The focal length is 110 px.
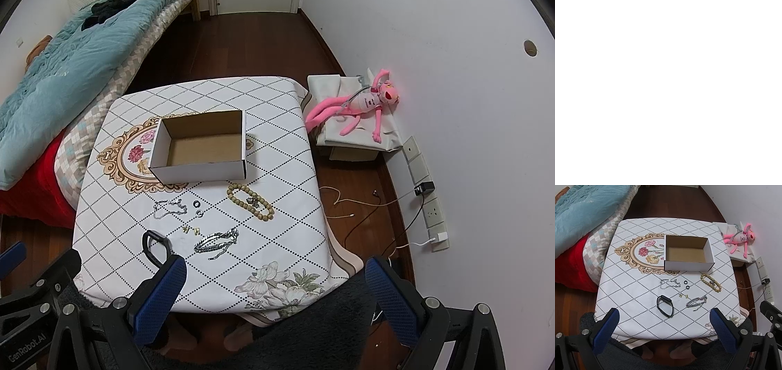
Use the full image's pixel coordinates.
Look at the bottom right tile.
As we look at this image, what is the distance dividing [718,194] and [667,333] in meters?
1.763

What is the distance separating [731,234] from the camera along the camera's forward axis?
2.759 ft

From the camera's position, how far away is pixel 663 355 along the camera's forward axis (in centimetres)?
63.5

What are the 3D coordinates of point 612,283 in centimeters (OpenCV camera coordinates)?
(-21.2, 2.4, 38.1)

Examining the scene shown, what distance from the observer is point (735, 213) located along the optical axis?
35.44 inches

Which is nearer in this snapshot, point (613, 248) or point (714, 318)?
point (714, 318)

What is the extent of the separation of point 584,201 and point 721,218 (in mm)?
1513

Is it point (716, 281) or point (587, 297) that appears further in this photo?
point (587, 297)

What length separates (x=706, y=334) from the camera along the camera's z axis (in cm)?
33.1

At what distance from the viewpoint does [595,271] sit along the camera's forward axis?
436 millimetres

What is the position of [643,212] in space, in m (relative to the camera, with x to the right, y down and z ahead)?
(-0.318, -0.854, 1.233)

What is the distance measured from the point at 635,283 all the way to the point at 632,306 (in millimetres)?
85

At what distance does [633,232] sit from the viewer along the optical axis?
1.603 ft

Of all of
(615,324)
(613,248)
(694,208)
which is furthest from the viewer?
(694,208)

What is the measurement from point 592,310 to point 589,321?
530 mm

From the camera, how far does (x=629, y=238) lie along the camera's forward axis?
1.547 feet

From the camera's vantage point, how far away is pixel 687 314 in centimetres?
35.5
